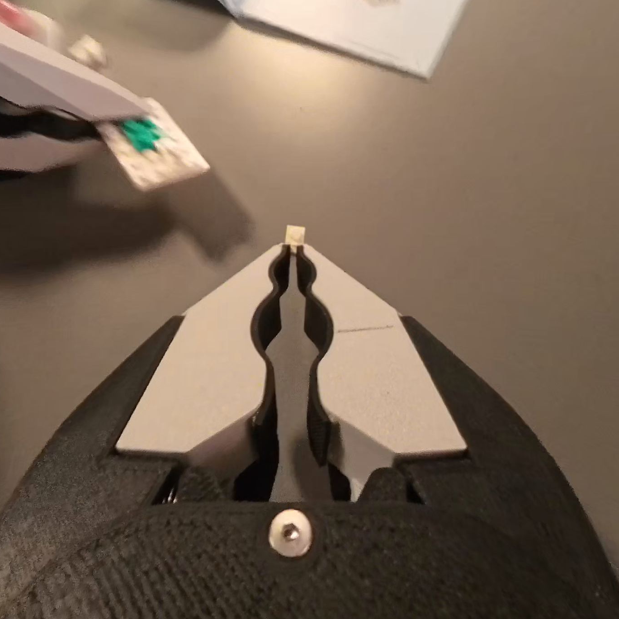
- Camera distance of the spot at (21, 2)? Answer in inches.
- Roughly 8.6 inches from the viewpoint.
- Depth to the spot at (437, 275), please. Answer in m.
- Approximately 0.171 metres.
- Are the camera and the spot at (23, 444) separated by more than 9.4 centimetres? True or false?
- true
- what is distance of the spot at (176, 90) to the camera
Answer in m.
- Its depth is about 0.199 metres.
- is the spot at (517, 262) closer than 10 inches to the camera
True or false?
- true
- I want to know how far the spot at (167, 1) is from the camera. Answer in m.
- It's about 0.219 metres away.
